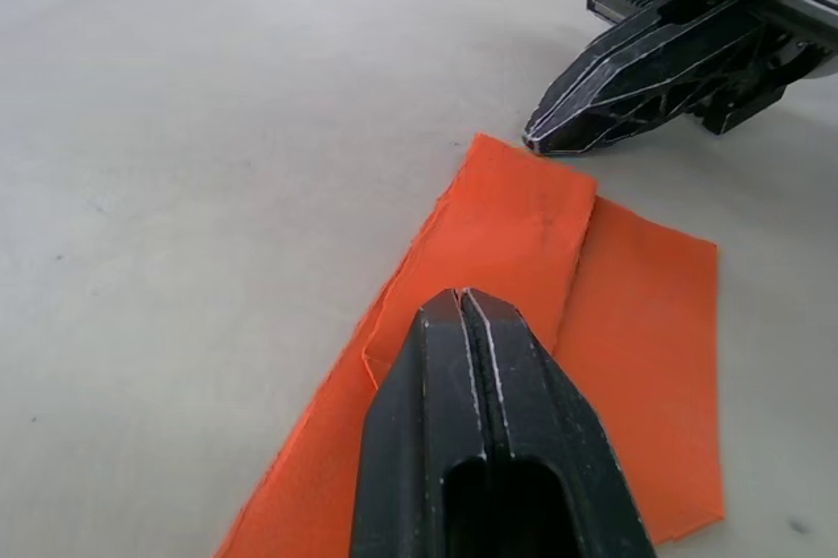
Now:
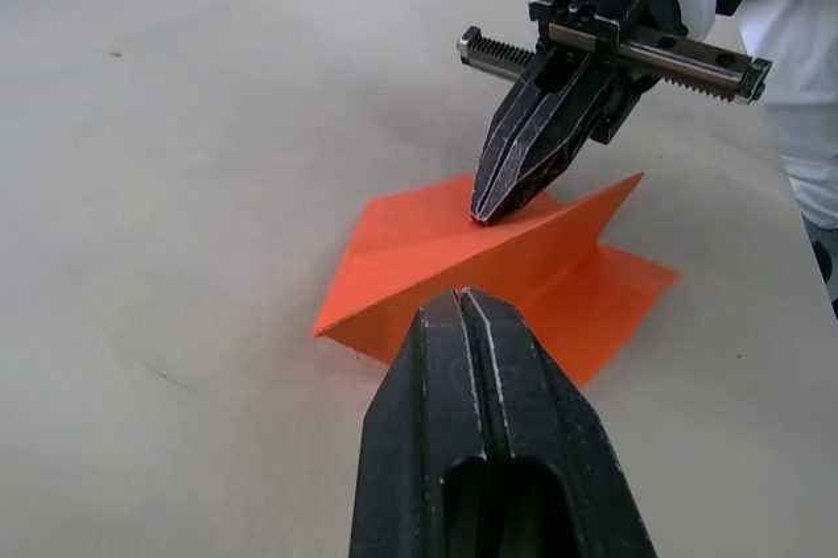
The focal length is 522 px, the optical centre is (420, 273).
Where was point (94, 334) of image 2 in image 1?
out of view
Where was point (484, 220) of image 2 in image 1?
moved
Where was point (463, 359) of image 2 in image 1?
on the gripper
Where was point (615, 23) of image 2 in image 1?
moved
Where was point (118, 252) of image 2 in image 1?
out of view
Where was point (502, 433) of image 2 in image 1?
on the gripper
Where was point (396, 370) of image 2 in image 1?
on the gripper
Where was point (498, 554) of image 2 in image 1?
on the gripper
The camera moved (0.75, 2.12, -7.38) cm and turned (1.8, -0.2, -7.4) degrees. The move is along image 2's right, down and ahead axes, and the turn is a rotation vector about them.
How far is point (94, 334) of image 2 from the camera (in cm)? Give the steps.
In image 1: out of view, so can't triangulate
Depth ≈ 14.9 cm
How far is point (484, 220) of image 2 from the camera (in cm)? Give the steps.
In image 1: it moved, so can't triangulate
Depth ≈ 18.8 cm
